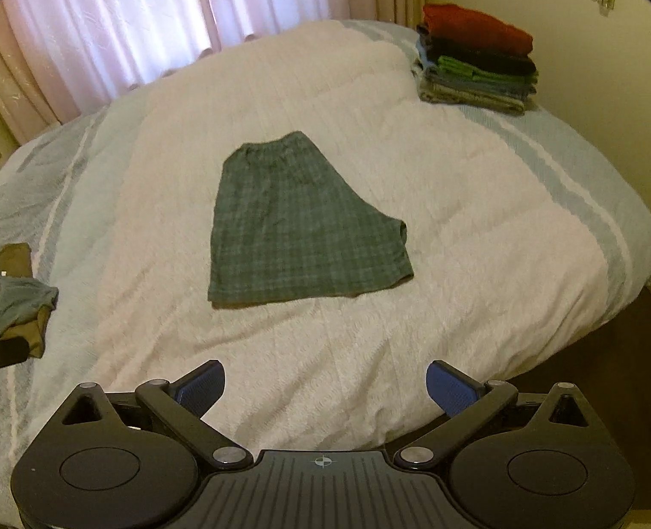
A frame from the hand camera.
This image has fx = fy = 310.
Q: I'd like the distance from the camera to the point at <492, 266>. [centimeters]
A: 41.8 centimeters, roughly.
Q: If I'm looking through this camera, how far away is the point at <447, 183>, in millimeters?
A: Estimated at 526 millimeters.
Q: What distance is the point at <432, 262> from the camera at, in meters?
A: It's 0.436 meters away.
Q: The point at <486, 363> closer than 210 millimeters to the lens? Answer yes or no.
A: No
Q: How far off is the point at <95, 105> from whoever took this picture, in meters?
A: Roughly 1.371 meters from the viewpoint.
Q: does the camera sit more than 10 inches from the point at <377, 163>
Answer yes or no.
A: Yes
